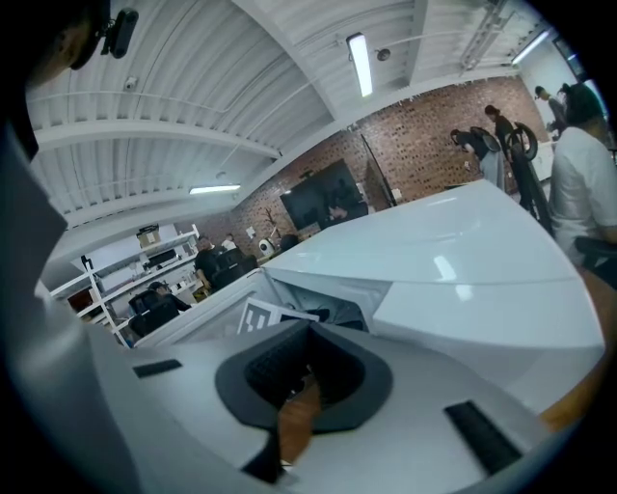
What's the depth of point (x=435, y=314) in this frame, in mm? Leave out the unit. 44
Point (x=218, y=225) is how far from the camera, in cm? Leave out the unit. 386.1
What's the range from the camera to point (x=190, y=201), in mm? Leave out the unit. 2812
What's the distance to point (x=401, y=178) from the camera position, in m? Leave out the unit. 2.471
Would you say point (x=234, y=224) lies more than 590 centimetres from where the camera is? No
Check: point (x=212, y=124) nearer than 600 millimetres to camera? No
